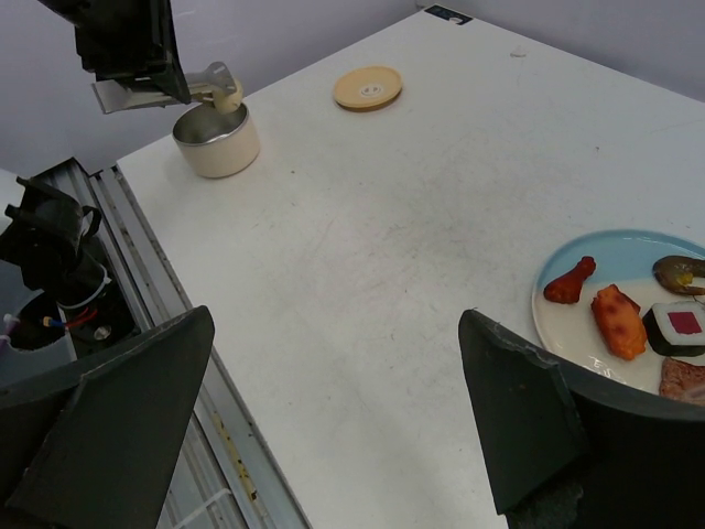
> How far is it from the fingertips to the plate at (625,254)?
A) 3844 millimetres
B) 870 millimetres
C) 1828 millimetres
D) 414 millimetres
D
